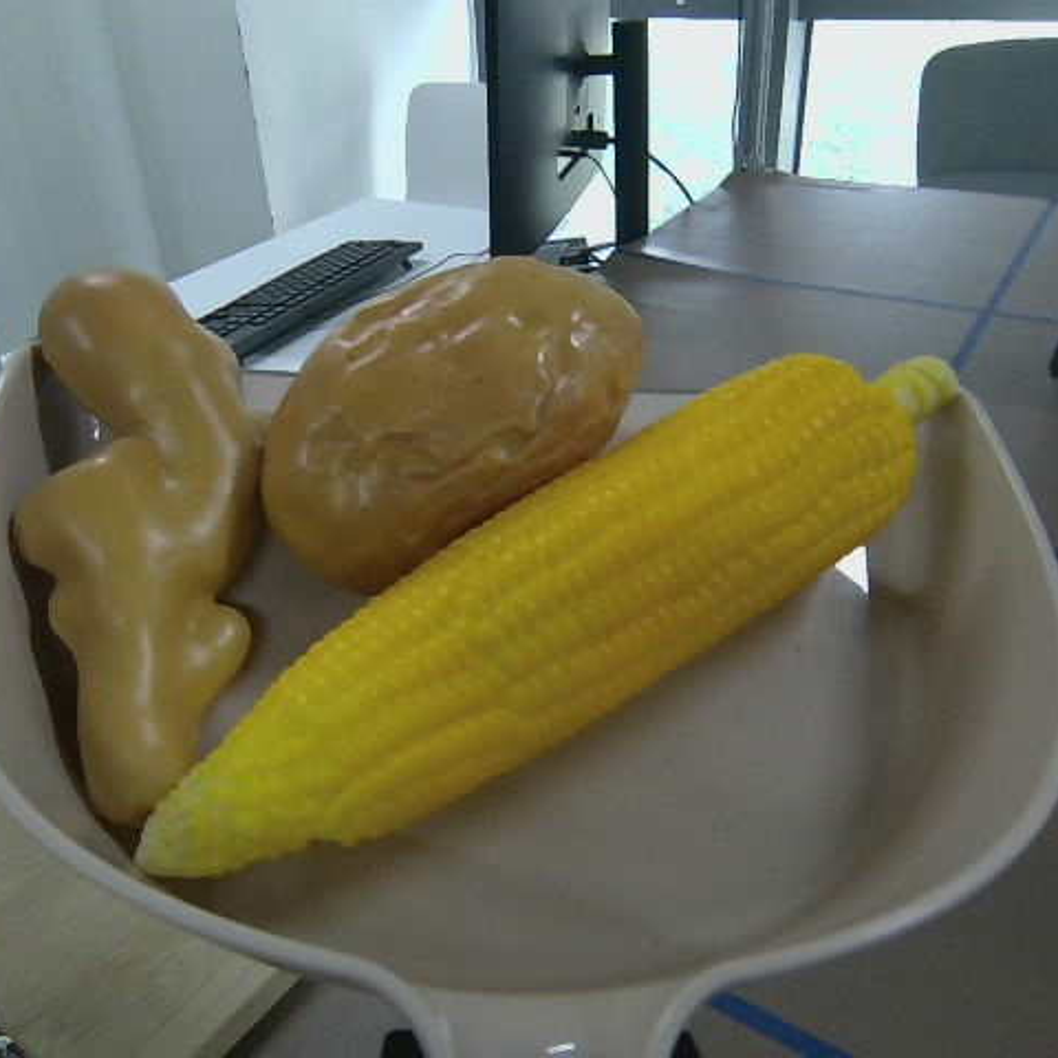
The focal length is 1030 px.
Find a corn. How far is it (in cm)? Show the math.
Pixel: (620, 571)
Endpoints: (147, 869), (944, 365)
Size in pixels = sqrt((944 - 147)**2 + (869 - 365)**2) = 943 px
Real size ~ 17.5 cm
Distance = focal length * real size / size in pixels = 1030 * 17.5 / 943 = 19.1 cm
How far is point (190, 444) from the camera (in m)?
0.196
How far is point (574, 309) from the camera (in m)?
0.197
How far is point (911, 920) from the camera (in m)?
0.135
